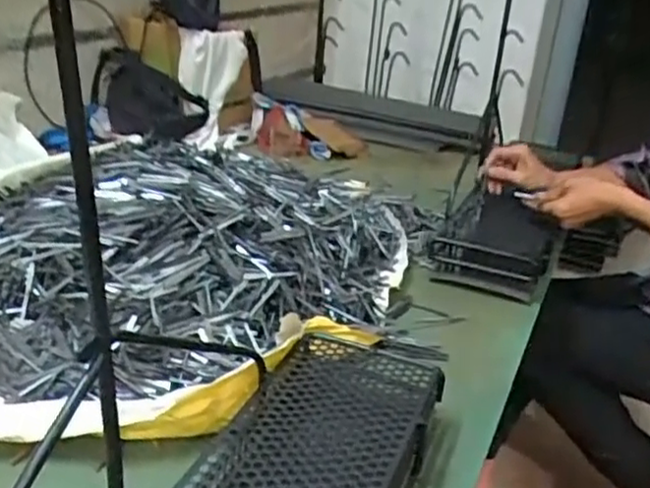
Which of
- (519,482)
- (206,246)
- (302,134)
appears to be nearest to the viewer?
(206,246)

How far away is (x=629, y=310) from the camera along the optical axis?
1052 mm

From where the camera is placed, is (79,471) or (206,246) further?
(206,246)

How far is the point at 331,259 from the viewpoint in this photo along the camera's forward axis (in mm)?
981

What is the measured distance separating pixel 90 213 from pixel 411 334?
0.558 meters

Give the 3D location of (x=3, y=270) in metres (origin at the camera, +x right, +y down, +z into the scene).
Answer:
(-0.378, 0.031, 0.780)

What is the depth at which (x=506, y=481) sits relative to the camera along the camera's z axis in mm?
1504

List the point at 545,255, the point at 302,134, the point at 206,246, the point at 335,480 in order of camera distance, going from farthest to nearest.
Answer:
the point at 302,134, the point at 545,255, the point at 206,246, the point at 335,480

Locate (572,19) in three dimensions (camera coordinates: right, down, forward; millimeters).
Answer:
(828, -752, 2292)

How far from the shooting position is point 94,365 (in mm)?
377

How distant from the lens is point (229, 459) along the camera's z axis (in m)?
0.530

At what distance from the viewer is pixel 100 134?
149.6 cm

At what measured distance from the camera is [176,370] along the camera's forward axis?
68.1 cm

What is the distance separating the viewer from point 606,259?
260.9 cm

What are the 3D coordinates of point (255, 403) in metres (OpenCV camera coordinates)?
(-0.062, 0.141, 0.596)

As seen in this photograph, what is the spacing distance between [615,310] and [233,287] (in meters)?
0.608

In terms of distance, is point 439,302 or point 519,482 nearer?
point 439,302

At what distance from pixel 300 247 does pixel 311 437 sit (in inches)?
16.94

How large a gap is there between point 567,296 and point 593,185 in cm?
18.4

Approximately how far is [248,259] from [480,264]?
0.333 meters

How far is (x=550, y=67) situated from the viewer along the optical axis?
243.8 centimetres

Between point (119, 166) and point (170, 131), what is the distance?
69.6 centimetres
